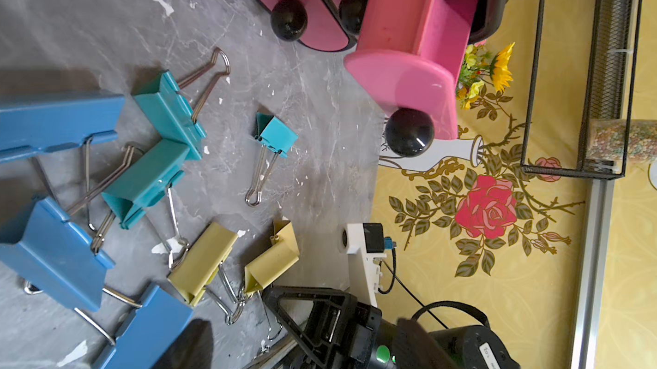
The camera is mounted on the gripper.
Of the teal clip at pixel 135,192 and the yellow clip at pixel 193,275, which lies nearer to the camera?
The teal clip.
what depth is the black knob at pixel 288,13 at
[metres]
0.244 m.
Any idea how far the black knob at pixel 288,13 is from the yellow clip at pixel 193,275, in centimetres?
19.8 cm.
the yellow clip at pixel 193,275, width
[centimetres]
2.6 cm.
